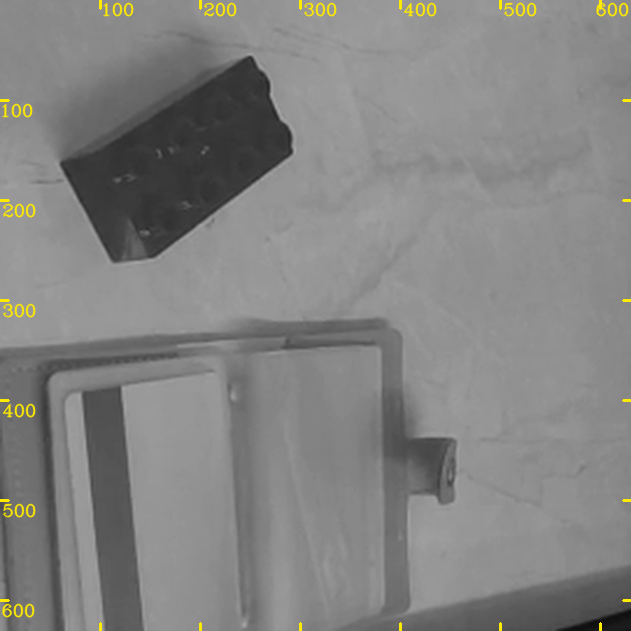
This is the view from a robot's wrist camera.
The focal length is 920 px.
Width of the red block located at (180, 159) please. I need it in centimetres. 3.2cm
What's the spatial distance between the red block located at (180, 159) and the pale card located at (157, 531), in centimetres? 10.3cm
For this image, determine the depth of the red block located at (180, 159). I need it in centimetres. 24.7cm
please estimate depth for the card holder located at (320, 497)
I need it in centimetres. 30.1cm
